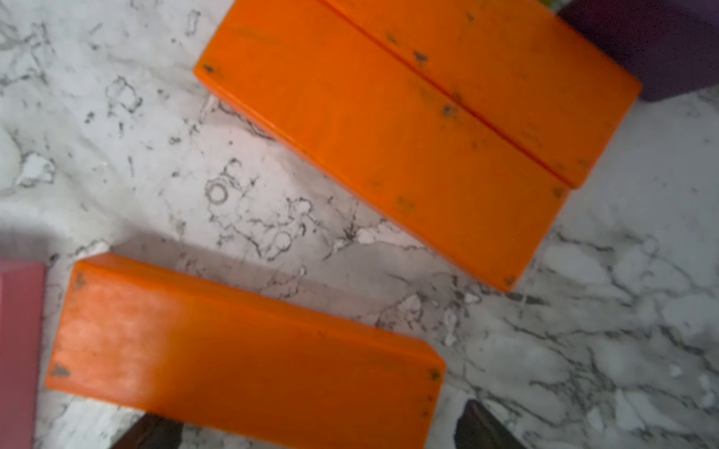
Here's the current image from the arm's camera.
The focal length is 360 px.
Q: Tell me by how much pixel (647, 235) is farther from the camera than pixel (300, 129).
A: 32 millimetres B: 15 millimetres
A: A: 32 millimetres
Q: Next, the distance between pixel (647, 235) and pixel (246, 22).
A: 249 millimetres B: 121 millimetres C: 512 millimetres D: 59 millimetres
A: B: 121 millimetres
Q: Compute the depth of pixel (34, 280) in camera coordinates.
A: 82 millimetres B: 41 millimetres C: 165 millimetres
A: A: 82 millimetres
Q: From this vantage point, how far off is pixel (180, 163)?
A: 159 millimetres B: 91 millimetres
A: B: 91 millimetres
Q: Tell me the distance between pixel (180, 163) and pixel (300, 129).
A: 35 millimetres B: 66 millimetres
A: A: 35 millimetres
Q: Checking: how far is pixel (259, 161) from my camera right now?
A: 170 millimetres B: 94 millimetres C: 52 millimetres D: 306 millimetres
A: B: 94 millimetres
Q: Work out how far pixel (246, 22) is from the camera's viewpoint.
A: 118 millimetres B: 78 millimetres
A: B: 78 millimetres
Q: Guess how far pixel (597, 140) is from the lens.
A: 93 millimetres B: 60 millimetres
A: A: 93 millimetres
